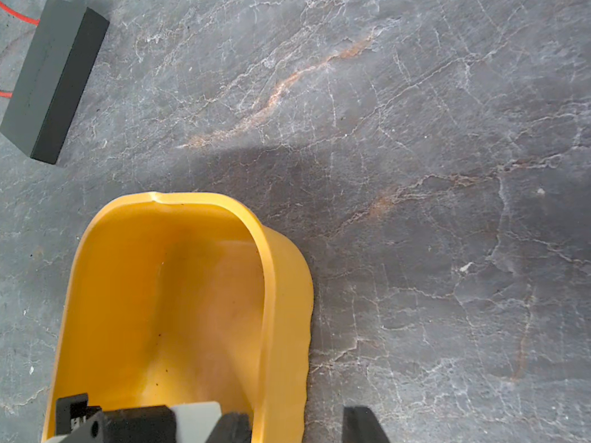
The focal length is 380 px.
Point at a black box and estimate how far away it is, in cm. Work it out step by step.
Position in the image: (69, 34)
Edges: (24, 152), (81, 4)
Apparent span = sqrt((81 - 24)^2 + (152 - 4)^2) = 159 px
Physical span: about 16.0 cm
Distance from the camera = focal length * physical span / apparent span = 380 * 16.0 / 159 = 38.2 cm
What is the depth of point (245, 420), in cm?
9.8
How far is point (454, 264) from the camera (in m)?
0.199
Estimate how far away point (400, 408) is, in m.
0.200
